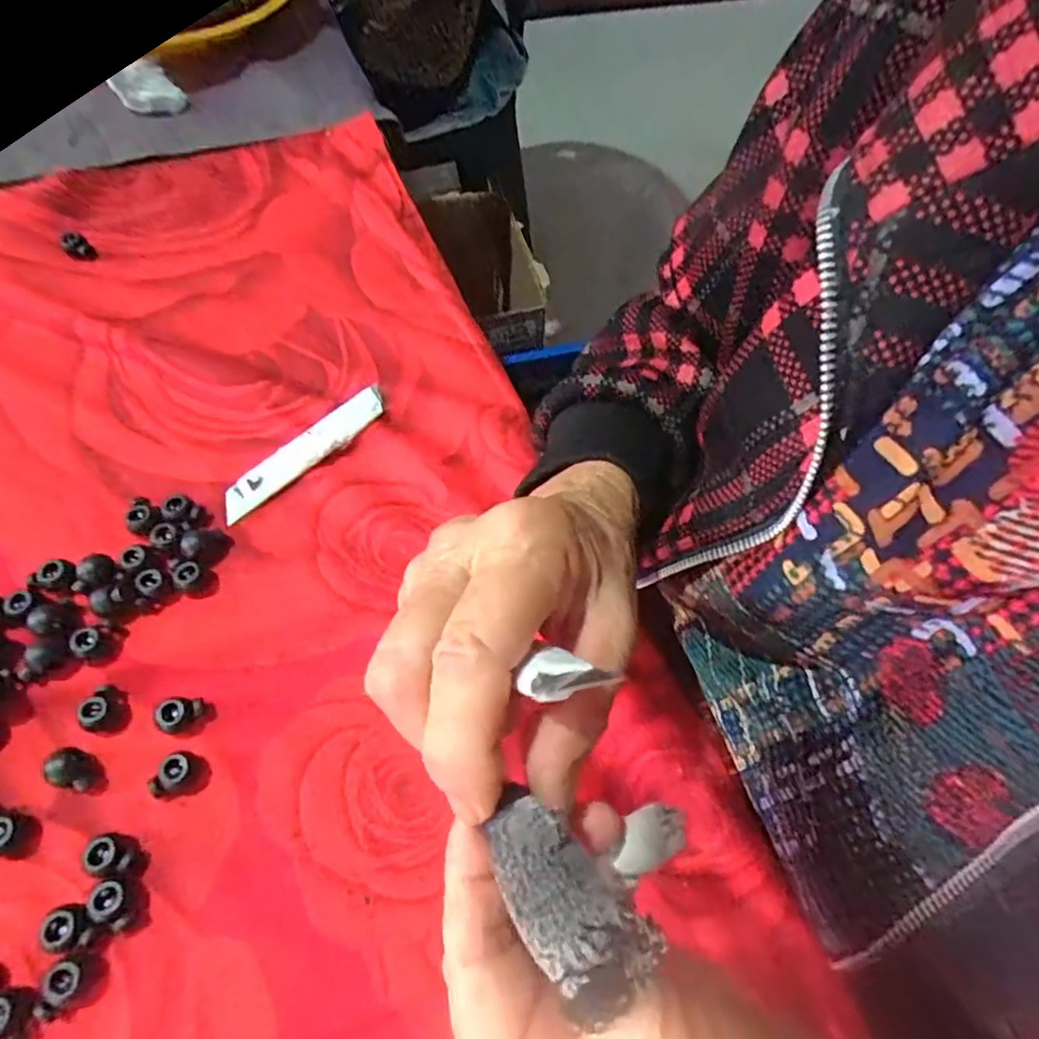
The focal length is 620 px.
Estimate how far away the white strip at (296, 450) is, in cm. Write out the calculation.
Opposite edges: (224, 509), (383, 397)
Physical size ≈ 10.4 cm
Size in pixels = √((383 - 224)² + (509 - 397)²) = 194 px
Depth = focal length × physical size / size in pixels = 620 × 10.4 / 194 = 33.2 cm
